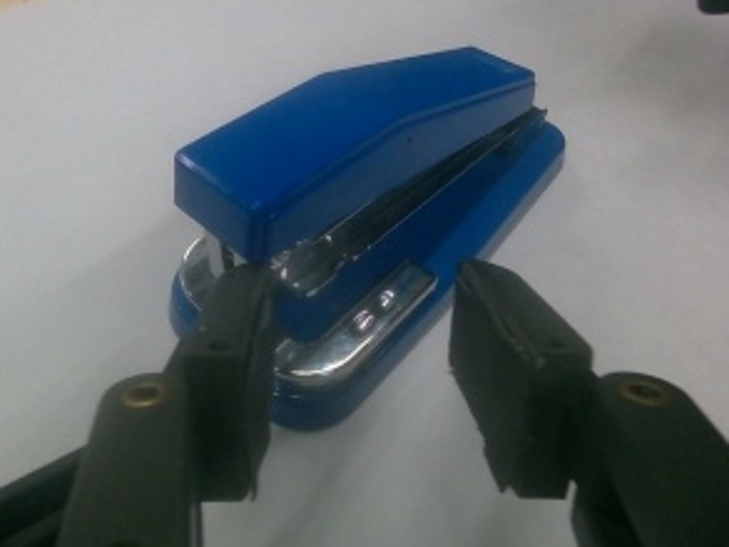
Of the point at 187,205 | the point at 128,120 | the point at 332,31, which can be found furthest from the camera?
the point at 332,31

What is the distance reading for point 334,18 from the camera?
240 millimetres

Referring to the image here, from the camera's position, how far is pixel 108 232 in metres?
0.15

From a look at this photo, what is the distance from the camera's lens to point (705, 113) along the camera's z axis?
21.5cm

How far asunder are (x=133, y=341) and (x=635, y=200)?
16.0 cm

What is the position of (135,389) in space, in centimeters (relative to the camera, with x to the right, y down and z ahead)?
(-3.0, 1.5, 6.7)

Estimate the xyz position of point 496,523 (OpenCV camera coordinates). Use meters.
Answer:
(0.028, 0.053, 0.117)

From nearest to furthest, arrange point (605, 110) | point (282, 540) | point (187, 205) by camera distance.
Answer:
point (187, 205)
point (282, 540)
point (605, 110)

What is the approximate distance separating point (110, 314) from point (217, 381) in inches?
3.31

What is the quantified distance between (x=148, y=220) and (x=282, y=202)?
0.286 feet

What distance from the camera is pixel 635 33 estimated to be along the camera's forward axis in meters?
0.25

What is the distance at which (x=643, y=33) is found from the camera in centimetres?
24.8

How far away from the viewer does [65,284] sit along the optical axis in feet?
0.47

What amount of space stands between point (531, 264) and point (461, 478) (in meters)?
0.07

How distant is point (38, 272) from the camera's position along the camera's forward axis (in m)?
0.14

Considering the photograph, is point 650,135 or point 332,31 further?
point 332,31

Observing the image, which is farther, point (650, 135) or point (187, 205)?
point (650, 135)

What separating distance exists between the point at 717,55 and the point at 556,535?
22.1 centimetres

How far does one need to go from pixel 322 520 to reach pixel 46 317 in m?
0.09

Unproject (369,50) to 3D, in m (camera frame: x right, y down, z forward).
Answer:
(0.002, -0.093, 0.225)

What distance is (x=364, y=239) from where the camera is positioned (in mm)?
129

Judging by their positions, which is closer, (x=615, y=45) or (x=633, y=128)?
(x=633, y=128)

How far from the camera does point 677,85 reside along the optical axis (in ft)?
0.74
